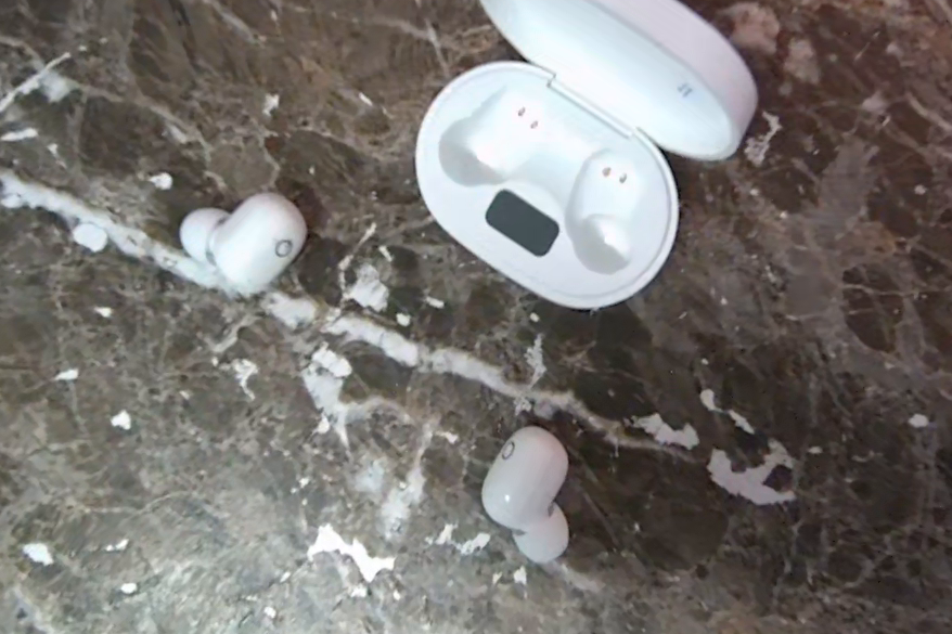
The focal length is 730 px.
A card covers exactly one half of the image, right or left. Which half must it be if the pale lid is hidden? right
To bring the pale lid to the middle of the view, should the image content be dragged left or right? left
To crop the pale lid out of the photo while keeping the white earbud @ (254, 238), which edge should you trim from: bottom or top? top
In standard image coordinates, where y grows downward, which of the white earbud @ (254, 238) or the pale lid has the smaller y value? the pale lid
